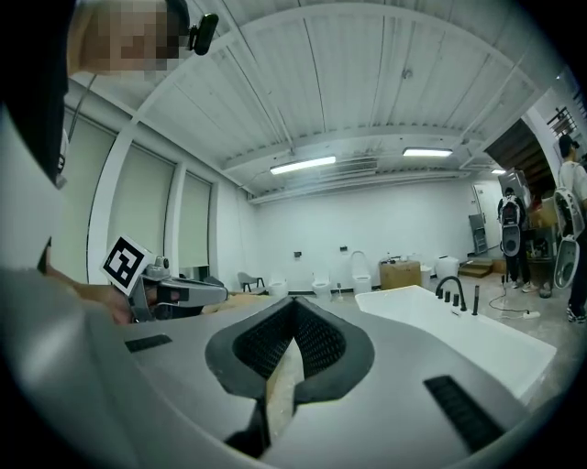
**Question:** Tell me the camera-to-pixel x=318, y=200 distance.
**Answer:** The camera sees pixel x=318, y=200 at a depth of 369 centimetres.

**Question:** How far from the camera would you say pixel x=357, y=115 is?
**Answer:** Pixel x=357, y=115 is at a depth of 164 centimetres.

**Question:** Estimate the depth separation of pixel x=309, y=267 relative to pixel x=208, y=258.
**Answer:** The camera's distance to pixel x=309, y=267 is greater than its distance to pixel x=208, y=258 by 104 centimetres.

